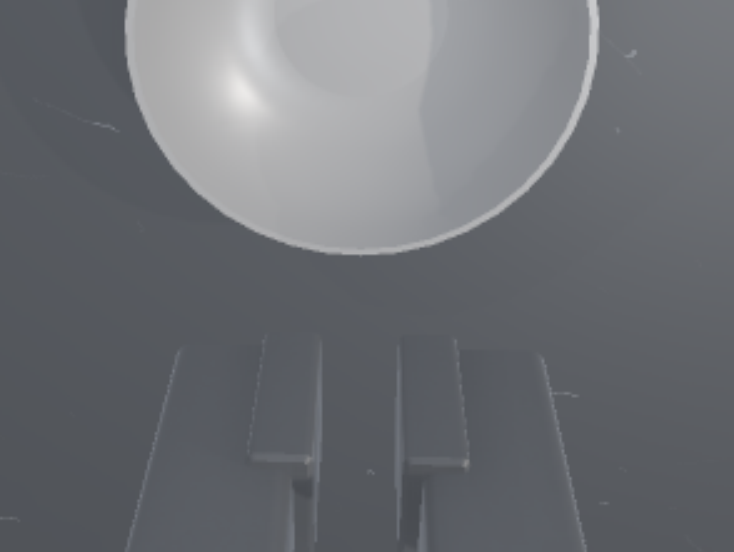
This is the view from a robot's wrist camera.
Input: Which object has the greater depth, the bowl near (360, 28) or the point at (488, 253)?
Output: point at (488, 253)
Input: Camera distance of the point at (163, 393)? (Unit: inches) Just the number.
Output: 20
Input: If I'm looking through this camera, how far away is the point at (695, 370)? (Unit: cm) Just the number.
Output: 50
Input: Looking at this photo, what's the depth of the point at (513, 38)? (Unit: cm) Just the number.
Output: 38
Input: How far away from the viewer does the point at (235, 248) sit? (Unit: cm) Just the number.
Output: 46
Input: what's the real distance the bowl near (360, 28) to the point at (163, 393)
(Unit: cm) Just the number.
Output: 23
